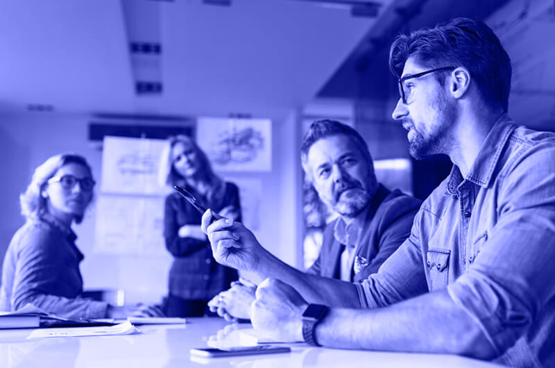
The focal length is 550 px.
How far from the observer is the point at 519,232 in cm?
87

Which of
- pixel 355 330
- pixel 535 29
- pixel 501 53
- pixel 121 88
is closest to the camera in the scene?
pixel 355 330

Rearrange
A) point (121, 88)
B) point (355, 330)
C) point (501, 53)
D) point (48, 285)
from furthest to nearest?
point (121, 88) > point (48, 285) > point (501, 53) > point (355, 330)

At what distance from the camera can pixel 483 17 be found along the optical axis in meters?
3.60

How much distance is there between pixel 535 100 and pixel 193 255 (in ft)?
6.96

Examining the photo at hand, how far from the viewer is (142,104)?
392cm

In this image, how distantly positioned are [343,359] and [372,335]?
76 mm

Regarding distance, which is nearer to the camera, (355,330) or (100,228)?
(355,330)

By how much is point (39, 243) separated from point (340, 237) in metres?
1.19

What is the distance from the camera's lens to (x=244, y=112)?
3979 millimetres

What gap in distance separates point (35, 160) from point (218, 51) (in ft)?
4.47

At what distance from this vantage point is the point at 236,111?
3.97m

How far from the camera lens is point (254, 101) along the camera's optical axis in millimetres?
4000

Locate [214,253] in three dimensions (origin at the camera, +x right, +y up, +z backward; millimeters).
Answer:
(-158, -174, -1372)

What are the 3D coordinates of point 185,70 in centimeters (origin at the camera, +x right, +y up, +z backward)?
(-63, 78, -380)

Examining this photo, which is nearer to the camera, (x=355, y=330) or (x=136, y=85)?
(x=355, y=330)

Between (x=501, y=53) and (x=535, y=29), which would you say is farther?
(x=535, y=29)

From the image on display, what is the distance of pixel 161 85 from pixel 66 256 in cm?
192

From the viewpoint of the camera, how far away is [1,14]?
2.94m

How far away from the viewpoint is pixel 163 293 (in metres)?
3.40

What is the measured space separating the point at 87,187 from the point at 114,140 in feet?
3.78

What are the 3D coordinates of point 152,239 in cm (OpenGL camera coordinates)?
(-83, -37, -365)

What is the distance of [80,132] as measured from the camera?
372cm
